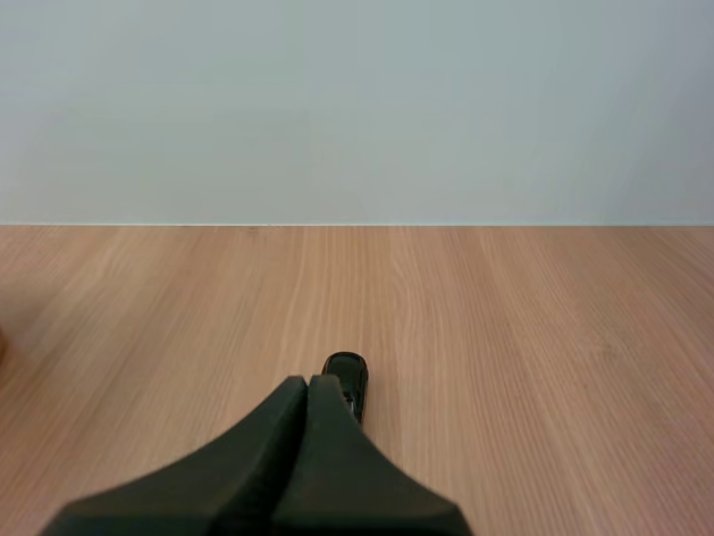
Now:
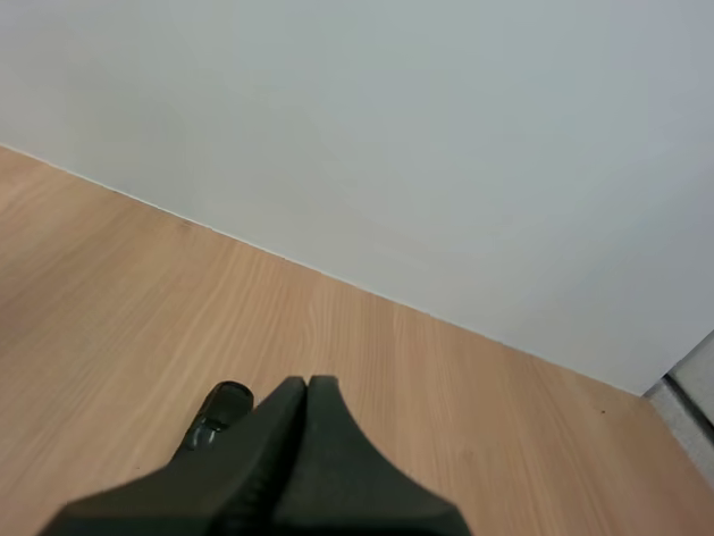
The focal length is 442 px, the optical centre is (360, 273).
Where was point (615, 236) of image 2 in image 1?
[705, 51]
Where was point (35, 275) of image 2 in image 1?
[145, 319]
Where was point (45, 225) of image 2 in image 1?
[139, 276]
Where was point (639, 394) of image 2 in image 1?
out of view
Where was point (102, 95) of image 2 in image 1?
[137, 145]
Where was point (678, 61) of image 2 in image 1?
out of view
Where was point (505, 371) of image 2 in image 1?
[622, 252]
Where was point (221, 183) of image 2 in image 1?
[267, 178]
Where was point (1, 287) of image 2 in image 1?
[124, 339]
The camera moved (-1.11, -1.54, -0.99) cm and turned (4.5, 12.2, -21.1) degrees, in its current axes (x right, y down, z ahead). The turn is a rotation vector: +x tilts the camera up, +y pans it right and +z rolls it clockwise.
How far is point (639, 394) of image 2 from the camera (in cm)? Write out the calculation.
In image 1: out of view, so can't triangulate
Estimated depth ~ 52.3 cm
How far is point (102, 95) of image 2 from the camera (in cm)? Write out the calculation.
In image 1: (137, 145)
Lens distortion: small
With the camera's turn undone = (137, 145) rotated by (-4.5, -12.2, 21.1) degrees = (79, 71)
Disparity in y = 71 - 95 = -24 px
Pixels from centre = 71 - 273 = -202 px
Depth = (focal length * move down - pixels from centre * move ahead) / disparity = (442 * (-1.54) - (-202) * (-0.99)) / (-24) = (-680.68 - 199.98) / (-24) = -880.66 / (-24) = 36.7 cm
